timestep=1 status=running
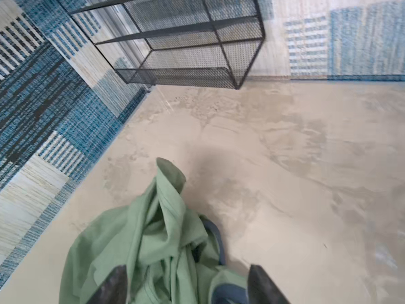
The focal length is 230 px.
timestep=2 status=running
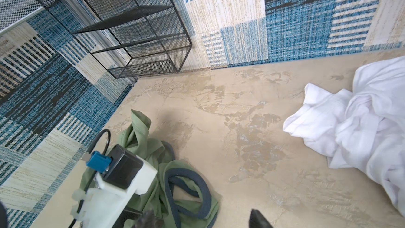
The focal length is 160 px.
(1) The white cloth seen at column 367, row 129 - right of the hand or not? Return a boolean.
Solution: True
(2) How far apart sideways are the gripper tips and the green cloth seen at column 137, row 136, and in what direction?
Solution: 13.6 centimetres left to line up with the green cloth seen at column 137, row 136.
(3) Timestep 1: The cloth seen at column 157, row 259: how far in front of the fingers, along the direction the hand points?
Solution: It's 13.6 centimetres.
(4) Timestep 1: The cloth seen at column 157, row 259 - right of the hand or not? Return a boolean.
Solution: False
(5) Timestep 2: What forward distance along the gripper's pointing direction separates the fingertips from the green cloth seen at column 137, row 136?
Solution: Around 24.4 centimetres to go.
